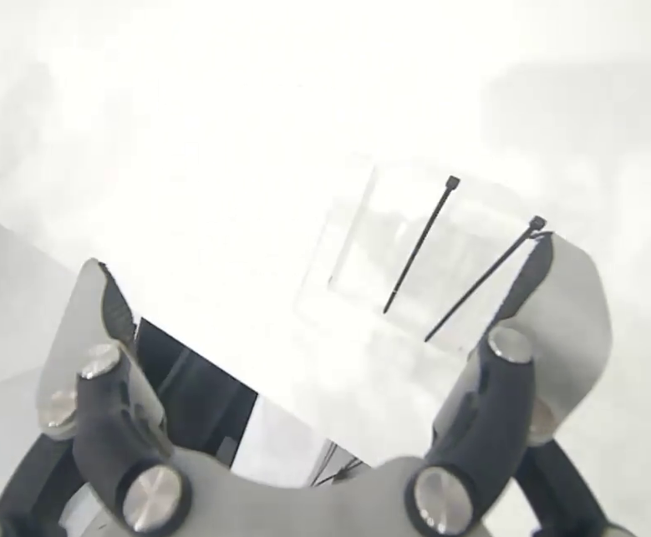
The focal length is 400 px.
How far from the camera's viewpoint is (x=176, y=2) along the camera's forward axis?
23.5cm

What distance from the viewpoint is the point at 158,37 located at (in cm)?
24.6

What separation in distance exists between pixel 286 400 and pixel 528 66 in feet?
0.802

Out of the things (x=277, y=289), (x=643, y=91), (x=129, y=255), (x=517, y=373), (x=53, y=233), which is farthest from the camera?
(x=53, y=233)

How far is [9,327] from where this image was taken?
1801mm

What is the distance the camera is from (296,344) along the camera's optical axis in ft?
0.850

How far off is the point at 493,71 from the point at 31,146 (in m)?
0.382

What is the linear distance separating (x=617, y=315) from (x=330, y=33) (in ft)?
0.672

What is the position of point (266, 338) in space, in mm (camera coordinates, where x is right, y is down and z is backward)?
(-40, 47, -268)

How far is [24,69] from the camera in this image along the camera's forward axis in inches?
12.08

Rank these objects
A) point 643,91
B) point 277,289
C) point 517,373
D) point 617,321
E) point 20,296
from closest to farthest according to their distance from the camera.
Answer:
1. point 517,373
2. point 643,91
3. point 617,321
4. point 277,289
5. point 20,296

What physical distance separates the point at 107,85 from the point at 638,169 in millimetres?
339

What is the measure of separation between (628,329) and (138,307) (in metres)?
0.325

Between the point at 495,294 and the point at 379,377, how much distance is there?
86 mm

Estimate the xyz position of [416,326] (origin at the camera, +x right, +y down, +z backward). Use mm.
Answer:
(54, 32, -224)

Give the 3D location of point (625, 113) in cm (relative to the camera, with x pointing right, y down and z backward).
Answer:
(12.9, -6.7, -16.3)

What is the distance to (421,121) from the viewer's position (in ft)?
0.642

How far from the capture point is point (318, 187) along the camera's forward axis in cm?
22.7

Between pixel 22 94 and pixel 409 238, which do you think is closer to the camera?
pixel 409 238

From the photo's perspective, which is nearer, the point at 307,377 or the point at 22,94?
the point at 307,377

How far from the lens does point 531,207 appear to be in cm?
18.7

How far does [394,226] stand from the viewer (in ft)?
0.706
